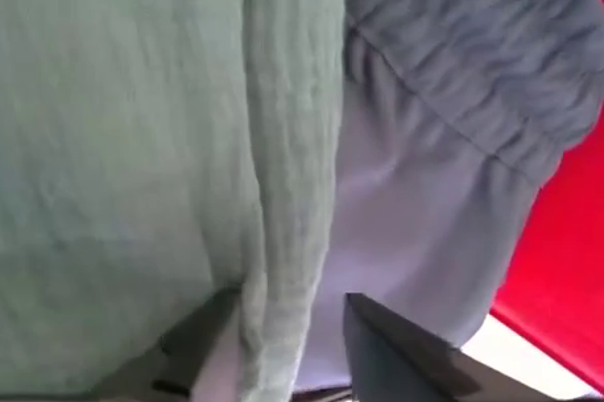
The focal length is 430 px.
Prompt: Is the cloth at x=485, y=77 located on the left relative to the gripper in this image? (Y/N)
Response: N.

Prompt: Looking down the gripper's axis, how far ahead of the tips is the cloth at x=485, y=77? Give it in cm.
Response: 3.5 centimetres.

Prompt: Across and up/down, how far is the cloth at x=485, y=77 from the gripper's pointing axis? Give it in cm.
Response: Right: 5.8 centimetres, up: 5.6 centimetres.

